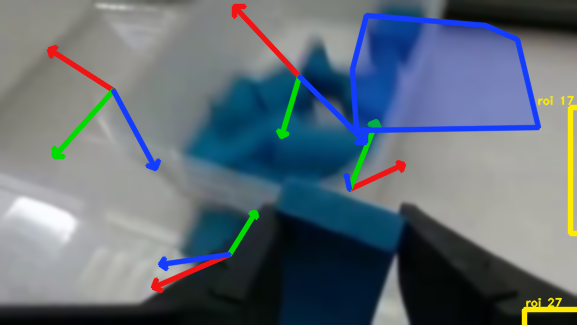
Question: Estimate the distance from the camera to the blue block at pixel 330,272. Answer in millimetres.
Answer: 97 millimetres.

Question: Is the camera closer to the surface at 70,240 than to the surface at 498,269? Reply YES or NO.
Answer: NO.

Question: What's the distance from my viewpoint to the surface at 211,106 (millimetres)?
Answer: 274 millimetres.

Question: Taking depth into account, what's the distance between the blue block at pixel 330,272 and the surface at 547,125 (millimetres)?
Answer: 210 millimetres.

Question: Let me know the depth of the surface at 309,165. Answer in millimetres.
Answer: 221 millimetres.

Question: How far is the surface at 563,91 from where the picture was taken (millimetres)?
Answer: 246 millimetres.

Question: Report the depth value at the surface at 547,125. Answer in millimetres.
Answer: 236 millimetres.

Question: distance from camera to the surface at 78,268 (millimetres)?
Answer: 253 millimetres.

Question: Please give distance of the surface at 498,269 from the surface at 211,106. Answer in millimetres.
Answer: 233 millimetres.

